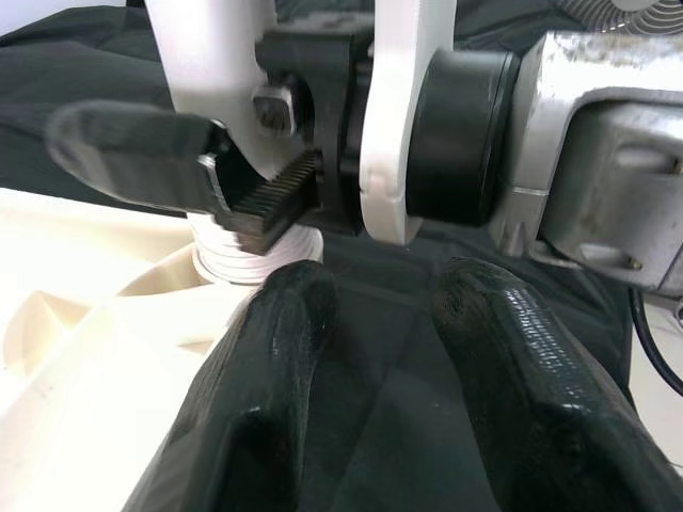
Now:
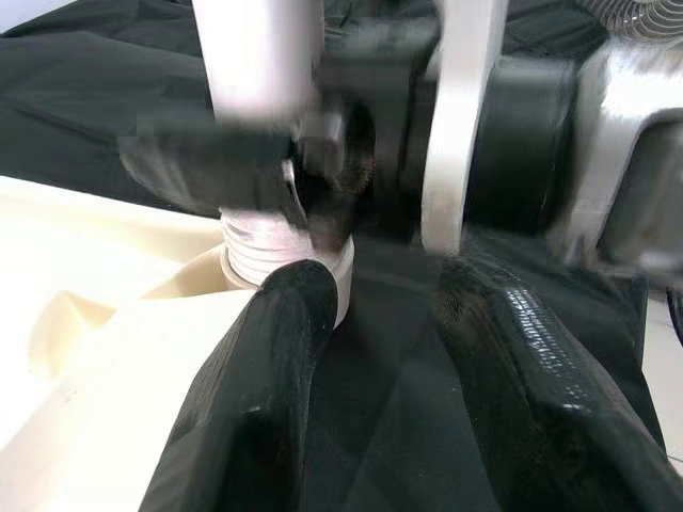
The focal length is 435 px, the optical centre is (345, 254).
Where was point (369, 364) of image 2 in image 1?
[351, 378]
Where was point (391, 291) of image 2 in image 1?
[374, 303]
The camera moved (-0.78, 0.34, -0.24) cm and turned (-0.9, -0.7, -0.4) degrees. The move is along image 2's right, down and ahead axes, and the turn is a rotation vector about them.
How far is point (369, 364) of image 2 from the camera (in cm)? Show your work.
Same point in image 1: (351, 378)
Lens distortion: small
With the camera's turn undone = (351, 378) rotated by (0.9, 0.7, 0.4) degrees = (355, 371)
Shift in x = 355 - 369 = -14 px
Pixels from centre = 355 - 345 = 10 px
Depth = (focal length · move right - pixels from centre · move ahead) / shift = (435 · (-0.78) - 10 · (-0.24)) / (-14) = (-339.3 - (-2.4)) / (-14) = -336.9 / (-14) = 24.1 cm
